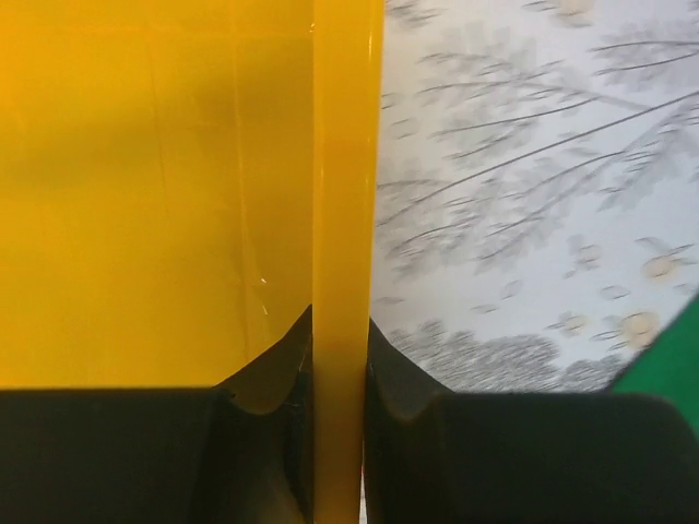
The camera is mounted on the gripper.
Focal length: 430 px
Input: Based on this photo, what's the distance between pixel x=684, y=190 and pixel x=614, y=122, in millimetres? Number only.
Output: 36
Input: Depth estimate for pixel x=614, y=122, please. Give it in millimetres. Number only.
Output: 139
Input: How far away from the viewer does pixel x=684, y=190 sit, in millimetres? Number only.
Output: 145
